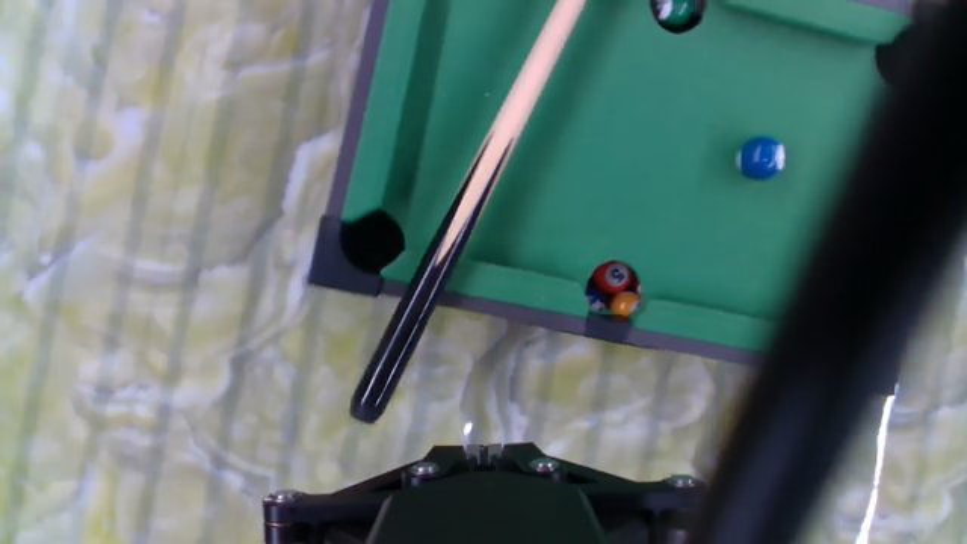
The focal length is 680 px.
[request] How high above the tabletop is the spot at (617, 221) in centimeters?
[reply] 5.4
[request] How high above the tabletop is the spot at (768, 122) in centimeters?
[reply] 5.5
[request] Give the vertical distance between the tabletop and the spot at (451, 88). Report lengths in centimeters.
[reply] 5.6
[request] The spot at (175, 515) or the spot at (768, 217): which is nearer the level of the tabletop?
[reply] spot at (175, 515)
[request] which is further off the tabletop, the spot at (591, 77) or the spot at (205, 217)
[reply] spot at (591, 77)
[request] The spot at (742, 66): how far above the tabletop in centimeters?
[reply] 5.5
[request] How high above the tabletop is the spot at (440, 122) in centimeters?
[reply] 5.6
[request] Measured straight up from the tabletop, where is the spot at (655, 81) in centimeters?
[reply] 5.5
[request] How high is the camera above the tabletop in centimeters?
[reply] 45.7
